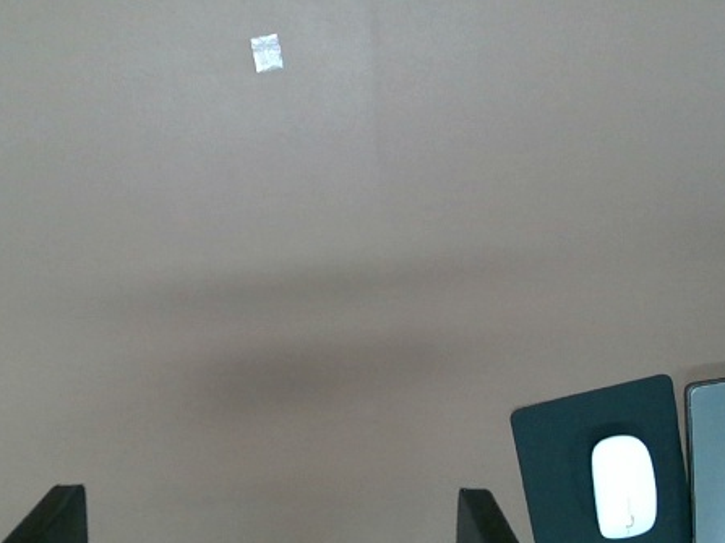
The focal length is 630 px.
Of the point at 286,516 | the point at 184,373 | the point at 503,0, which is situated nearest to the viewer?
the point at 503,0

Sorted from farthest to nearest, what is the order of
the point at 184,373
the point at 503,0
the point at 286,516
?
the point at 286,516 → the point at 184,373 → the point at 503,0

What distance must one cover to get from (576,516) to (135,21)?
0.637 metres

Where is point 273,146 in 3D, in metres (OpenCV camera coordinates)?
(-0.081, -0.113, 0.562)

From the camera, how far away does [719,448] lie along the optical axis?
0.649 meters

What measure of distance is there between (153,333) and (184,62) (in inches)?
9.91

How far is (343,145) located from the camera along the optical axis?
567 millimetres

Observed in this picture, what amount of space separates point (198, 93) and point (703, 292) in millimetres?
507

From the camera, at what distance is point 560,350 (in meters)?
0.623

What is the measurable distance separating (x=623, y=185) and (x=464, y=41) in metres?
0.198

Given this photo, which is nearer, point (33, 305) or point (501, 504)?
point (33, 305)

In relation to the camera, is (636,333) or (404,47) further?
(636,333)

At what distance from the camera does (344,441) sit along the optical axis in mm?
626

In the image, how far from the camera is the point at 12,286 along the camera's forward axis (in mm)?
568

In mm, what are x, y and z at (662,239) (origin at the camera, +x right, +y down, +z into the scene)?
(279, -31, 608)

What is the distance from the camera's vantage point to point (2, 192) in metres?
0.550

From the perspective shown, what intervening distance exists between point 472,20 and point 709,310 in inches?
14.02

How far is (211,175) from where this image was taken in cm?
56.3

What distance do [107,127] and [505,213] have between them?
0.370 m

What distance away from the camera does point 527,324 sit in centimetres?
61.6

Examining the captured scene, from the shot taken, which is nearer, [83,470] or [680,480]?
[83,470]

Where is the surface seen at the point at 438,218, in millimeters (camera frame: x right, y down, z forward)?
(69, -50, 588)

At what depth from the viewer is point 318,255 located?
1.921 feet
